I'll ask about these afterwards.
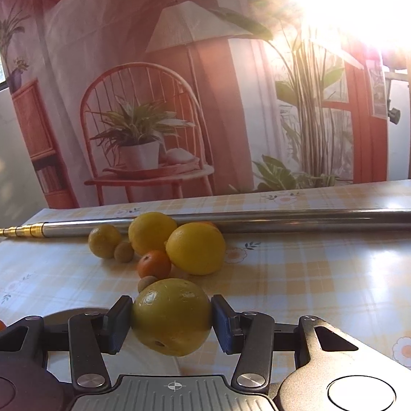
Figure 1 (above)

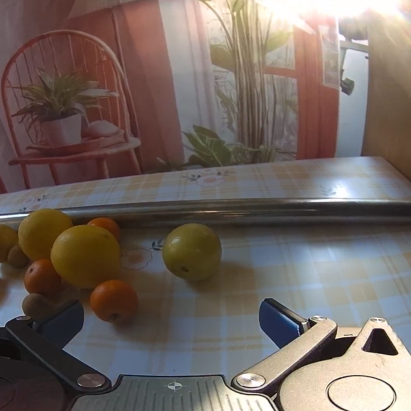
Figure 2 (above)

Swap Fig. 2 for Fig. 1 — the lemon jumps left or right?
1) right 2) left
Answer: 1) right
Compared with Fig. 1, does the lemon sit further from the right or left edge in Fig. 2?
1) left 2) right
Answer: 2) right
